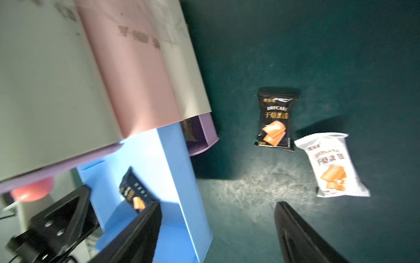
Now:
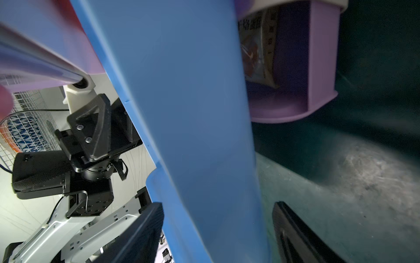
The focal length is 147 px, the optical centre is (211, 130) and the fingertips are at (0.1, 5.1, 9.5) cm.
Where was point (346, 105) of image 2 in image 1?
[224, 142]
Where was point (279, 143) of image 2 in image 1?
[203, 167]
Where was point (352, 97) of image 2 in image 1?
[225, 138]
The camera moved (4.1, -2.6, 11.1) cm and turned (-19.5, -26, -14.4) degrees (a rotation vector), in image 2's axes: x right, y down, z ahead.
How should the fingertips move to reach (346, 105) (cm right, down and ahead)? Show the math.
In image 1: (224, 142)
Lens distortion: small
Without the rotation = (224, 142) rotated by (19.5, 26, 14.4) degrees = (304, 102)
Shift in x = 304 − 346 = -42 px
Pixels from centre = 304 − 211 = 93 px
Depth = (focal length × move right − pixels from centre × move ahead) ÷ shift = (147 × 4.1 − 93 × 11.1) ÷ (-42) = (602.7 − 1032.3) ÷ (-42) = -429.6 ÷ (-42) = 10.2 cm
Right of the camera = (x − centre x) × depth ÷ focal length = (346 − 211) × 10.2 ÷ 147 = 9.4 cm
Down from the camera = (y − centre y) × depth ÷ focal length = (105 − 130) × 10.2 ÷ 147 = -1.7 cm
Offset = (right, down, depth) − fingertips = (9.4, -1.7, 10.2) − (0.1, 5.1, 9.5) = (9.3, -6.8, 0.7) cm
Between the fingers? no
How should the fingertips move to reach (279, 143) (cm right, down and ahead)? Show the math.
In image 1: (203, 167)
Lens distortion: small, but non-square pixels can throw off triangulation
Depth by eye ≈ 16.0 cm
Right of the camera = (x − centre x) × depth ÷ focal length = (279 − 211) × 16.0 ÷ 147 = 7.4 cm
Down from the camera = (y − centre y) × depth ÷ focal length = (143 − 130) × 16.0 ÷ 147 = 1.4 cm
Offset = (right, down, depth) − fingertips = (7.4, 1.4, 16.0) − (0.1, 5.1, 9.5) = (7.3, -3.7, 6.5) cm
Between the fingers? no
